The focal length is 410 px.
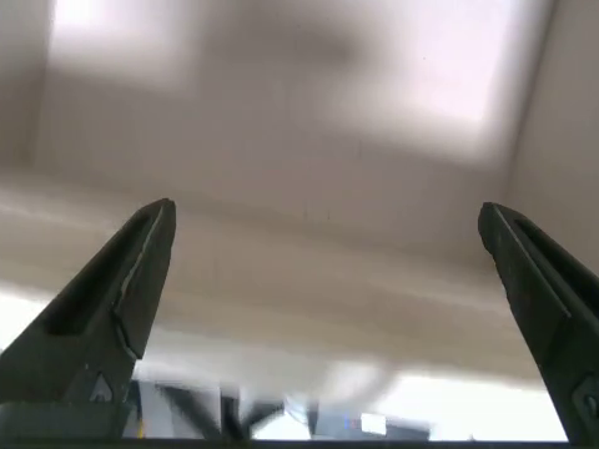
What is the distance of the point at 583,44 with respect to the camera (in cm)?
21.6

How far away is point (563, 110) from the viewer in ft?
0.73

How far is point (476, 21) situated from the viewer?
0.768ft

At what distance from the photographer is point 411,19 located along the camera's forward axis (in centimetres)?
23.4

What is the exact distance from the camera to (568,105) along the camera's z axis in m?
0.22

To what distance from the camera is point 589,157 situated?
0.20 metres

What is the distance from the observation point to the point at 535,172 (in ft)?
0.77

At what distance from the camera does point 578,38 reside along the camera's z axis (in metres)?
0.22
